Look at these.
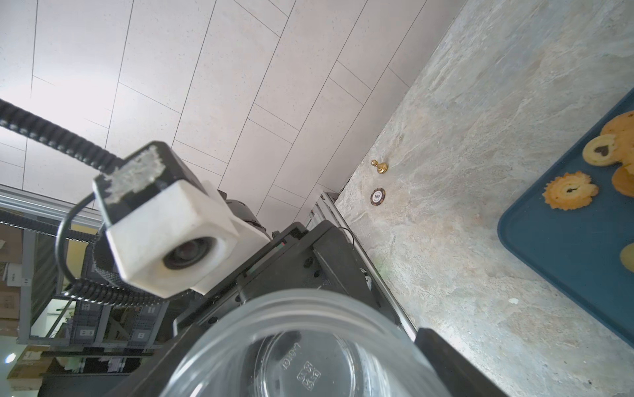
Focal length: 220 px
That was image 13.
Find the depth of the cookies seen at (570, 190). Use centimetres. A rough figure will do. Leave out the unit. 26
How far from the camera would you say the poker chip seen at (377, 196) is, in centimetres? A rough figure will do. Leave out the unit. 52
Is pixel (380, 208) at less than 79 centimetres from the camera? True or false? True
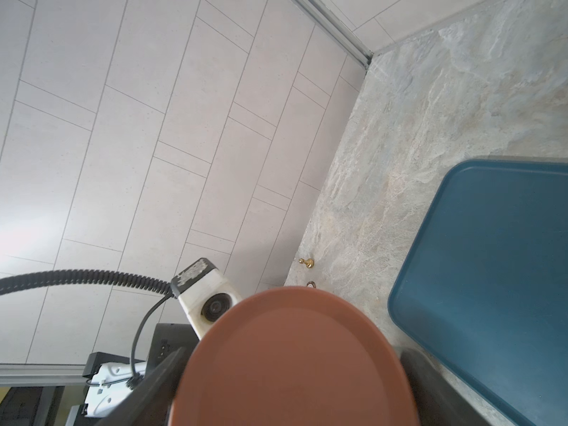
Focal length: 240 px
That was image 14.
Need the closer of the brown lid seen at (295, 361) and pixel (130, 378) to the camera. brown lid seen at (295, 361)
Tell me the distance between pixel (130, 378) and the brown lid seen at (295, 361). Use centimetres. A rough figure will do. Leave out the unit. 40
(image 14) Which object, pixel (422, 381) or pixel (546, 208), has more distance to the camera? pixel (546, 208)
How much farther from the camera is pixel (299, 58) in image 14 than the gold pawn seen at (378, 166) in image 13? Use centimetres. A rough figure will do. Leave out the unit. 15
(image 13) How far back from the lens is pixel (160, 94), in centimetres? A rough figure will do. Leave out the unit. 49
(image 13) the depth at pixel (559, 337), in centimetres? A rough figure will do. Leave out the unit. 24
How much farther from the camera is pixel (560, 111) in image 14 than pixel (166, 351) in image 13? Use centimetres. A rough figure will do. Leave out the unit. 22
